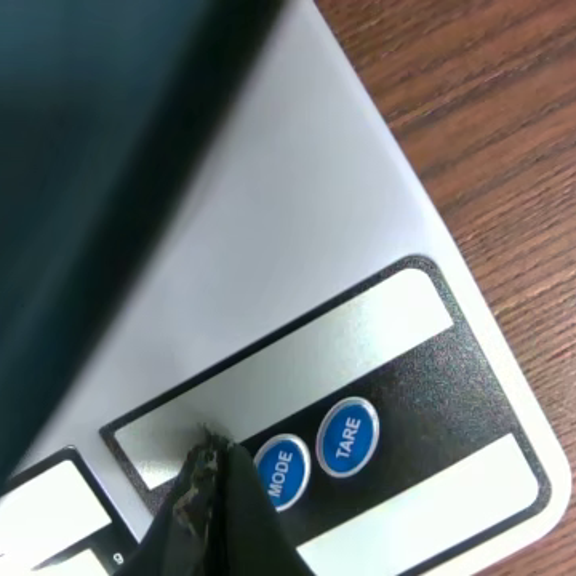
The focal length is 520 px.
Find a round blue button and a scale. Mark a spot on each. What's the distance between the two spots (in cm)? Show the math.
Round blue button: pixel (348, 432), depth ~ 9.7 cm
Scale: pixel (304, 338), depth ~ 9.5 cm
Offset in the image plane ~ 2.0 cm
Depth offset = 9.7 - 9.5 = 0.2 cm
Straight-line distance = sqrt(offset in the image plane**2 + depth offset**2) = sqrt(2.0**2 + 0.2**2) = 2.0 cm
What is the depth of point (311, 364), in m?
0.095
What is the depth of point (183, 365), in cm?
9.6
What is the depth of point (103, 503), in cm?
9.9
